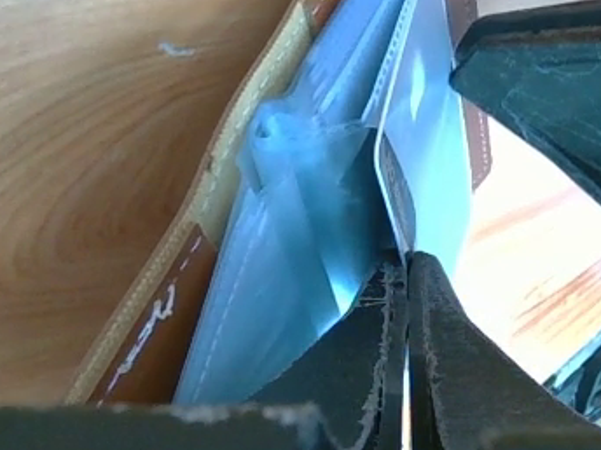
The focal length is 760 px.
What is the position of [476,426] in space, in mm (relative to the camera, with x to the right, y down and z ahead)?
(16, 19, 69)

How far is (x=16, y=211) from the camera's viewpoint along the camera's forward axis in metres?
0.12

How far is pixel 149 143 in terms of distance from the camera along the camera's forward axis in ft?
0.42

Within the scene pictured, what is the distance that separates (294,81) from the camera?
0.13m

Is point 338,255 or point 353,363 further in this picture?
point 338,255

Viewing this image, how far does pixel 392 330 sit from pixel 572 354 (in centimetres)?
34.1

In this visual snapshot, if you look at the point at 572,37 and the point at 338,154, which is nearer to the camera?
the point at 338,154

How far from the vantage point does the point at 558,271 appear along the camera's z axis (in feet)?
1.07

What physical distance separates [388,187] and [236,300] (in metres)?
0.03

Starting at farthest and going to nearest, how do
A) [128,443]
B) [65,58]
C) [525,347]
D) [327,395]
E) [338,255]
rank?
[525,347] → [338,255] → [65,58] → [327,395] → [128,443]

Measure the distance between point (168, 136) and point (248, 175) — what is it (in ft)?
0.06

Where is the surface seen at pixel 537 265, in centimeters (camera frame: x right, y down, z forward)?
(9.7, 1.7, 30.0)

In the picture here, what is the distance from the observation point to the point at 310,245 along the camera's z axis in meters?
0.13

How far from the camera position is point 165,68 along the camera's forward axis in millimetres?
124

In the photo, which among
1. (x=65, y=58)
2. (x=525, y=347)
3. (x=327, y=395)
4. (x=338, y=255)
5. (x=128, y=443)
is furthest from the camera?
(x=525, y=347)

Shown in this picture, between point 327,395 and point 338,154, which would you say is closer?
point 327,395

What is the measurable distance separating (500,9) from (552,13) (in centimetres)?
3.3

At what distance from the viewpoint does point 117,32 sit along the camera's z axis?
115mm

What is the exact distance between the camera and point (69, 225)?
12.4 centimetres

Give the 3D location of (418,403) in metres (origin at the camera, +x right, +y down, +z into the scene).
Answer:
(0.013, 0.019, 0.080)

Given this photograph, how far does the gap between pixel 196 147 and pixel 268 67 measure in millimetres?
21

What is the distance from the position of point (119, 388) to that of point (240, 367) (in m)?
0.02

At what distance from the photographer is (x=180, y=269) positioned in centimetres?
12.1
